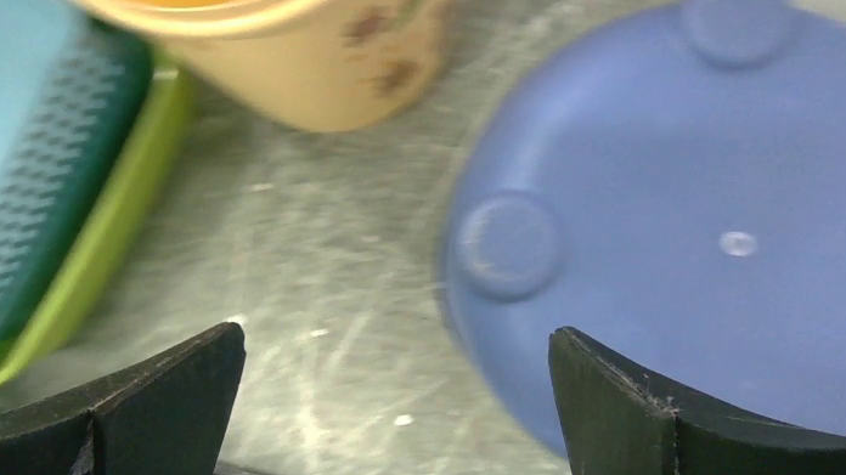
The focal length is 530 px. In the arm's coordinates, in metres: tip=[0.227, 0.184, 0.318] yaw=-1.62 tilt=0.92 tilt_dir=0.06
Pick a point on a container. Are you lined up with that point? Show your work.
Container: at (322, 50)
Where the gripper would land if lowered vertically: (466, 306)
Error right in the picture ≈ -0.064 m
Error up in the picture ≈ 0.143 m
Picture right, in the arm's axes = (cos(yaw), sin(yaw)) = (cos(-1.62), sin(-1.62)) = (-0.049, -0.999)
Picture up, in the arm's axes = (-sin(yaw), cos(yaw)) = (0.999, -0.049)
Move = error right × picture right + error up × picture up = -0.064 × (-0.049, -0.999) + 0.143 × (0.999, -0.049) = (0.146, 0.057) m
Target = tip + move = (0.227, 0.184) + (0.146, 0.057) = (0.373, 0.241) m
Distance to move = √(0.146² + 0.057²) = 0.157 m
Lined up (within 0.02 m)? 0.157 ≥ 0.02, so no
